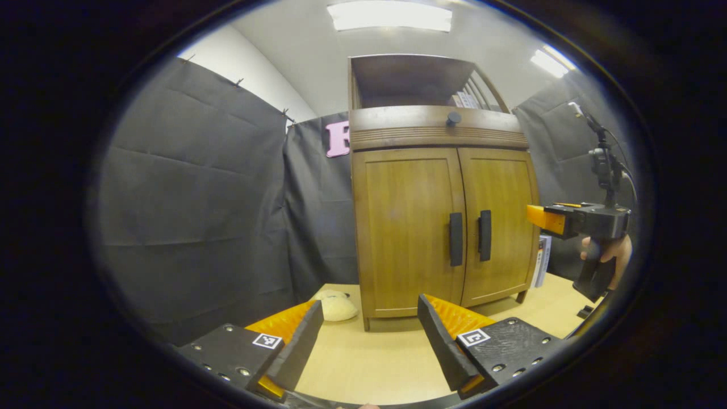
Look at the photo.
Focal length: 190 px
**Camera distance of point [382, 315]?**
297 mm.

**am i right that point [323, 175] is further from camera than point [518, 186]**
Yes.

**Estimate how far from the lens the cabinet at [443, 216] is.**
301 mm.

**Is the gap between the camera and point [487, 278] smaller than 140 mm?**
No.

**What's the distance from my viewpoint to point [408, 268]?**
301 mm.

**What's the distance to point [430, 112] from the camera position?**
309 mm.

